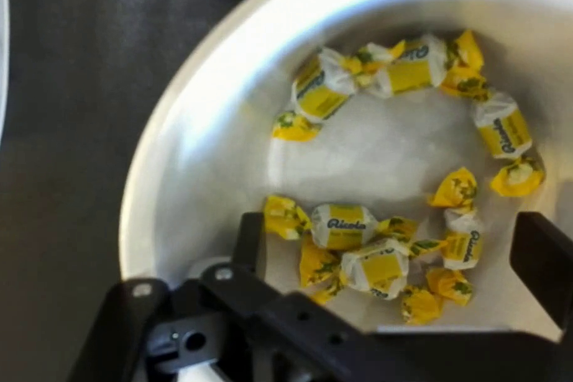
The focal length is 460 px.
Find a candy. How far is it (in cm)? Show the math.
Pixel: (414, 72)
Edges: (376, 72), (446, 56)
Span in pixels = √((446 − 376)² + (72 − 56)²) = 72 px
Physical span ≈ 2.3 cm
Depth = focal length × physical span / span in pixels = 460 × 2.3 / 72 = 14.7 cm
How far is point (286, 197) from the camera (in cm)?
17.6
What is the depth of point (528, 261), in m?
0.15
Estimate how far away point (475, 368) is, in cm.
8.5
